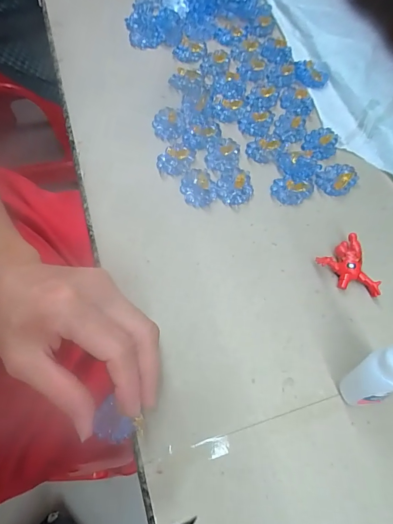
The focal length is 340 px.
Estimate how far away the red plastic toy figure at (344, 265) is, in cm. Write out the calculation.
Edge pixels: (338, 244), (376, 297)
True span ≈ 5.0 cm
Span in the image = √((376 − 338)² + (297 − 244)²) = 65 px
Distance from the camera = focal length × true span / span in the image = 340 × 5.0 / 65 = 26.2 cm
